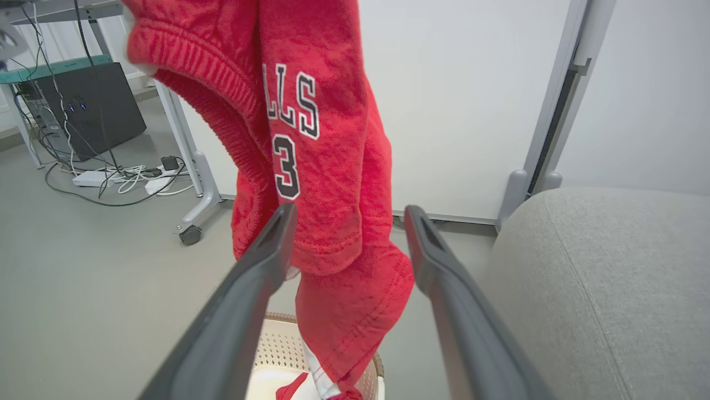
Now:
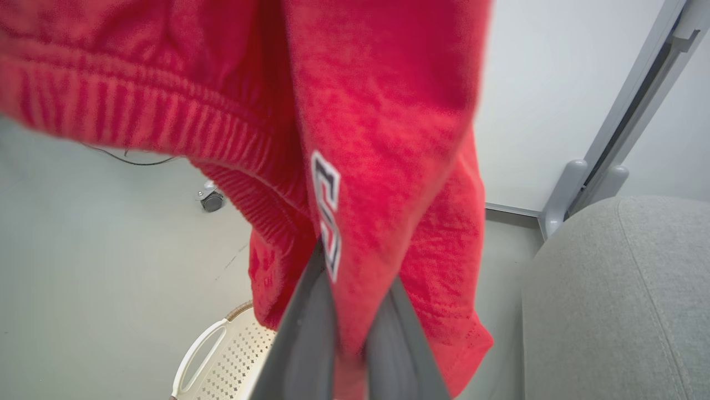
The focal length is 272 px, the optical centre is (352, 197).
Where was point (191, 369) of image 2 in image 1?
hidden
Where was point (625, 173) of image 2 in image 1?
[559, 178]
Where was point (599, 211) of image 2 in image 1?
[531, 203]
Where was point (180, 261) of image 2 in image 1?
[159, 295]
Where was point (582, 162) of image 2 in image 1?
[522, 172]
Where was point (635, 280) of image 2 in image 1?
[558, 248]
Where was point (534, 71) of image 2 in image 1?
[470, 99]
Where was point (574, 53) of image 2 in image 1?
[500, 82]
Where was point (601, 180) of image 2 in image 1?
[541, 186]
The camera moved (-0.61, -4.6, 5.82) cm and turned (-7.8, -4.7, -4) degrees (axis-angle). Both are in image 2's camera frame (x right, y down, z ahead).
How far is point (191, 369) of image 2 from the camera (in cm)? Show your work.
Match in image 1: hidden, so can't triangulate
Estimated depth: about 38.1 cm
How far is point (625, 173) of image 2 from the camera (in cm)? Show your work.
Match in image 1: (559, 178)
Lens distortion: too large to triangulate
Estimated depth: about 55.0 cm
